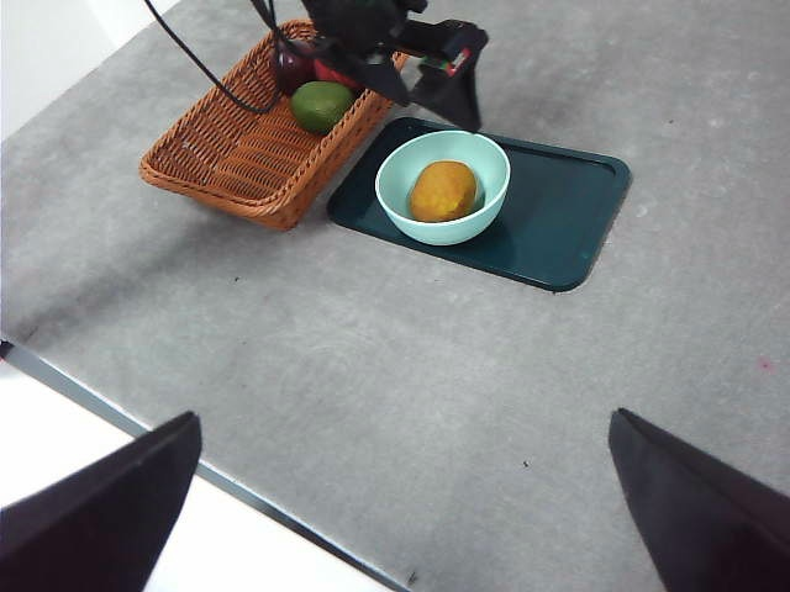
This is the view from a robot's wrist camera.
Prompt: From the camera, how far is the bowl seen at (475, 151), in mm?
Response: About 518 millimetres

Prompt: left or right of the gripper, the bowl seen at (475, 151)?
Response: Right

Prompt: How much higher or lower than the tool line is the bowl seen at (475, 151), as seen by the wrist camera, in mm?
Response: Up 9 millimetres

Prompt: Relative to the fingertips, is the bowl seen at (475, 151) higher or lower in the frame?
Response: Higher

